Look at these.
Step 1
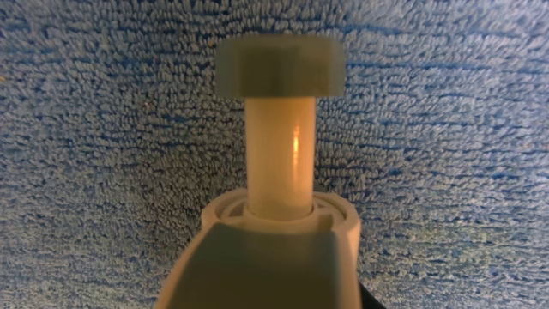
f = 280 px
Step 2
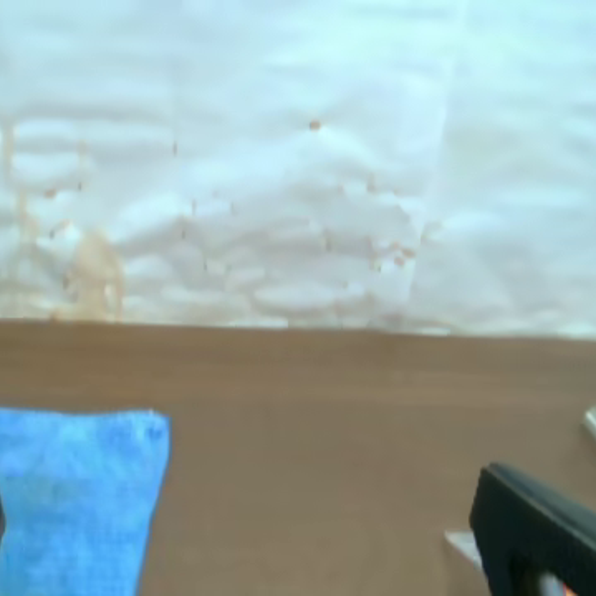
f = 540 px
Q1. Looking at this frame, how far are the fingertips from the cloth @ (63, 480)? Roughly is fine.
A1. approximately 0.38 m

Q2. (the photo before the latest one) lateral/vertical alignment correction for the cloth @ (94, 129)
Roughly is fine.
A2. left: 0.05 m; up: 0.05 m

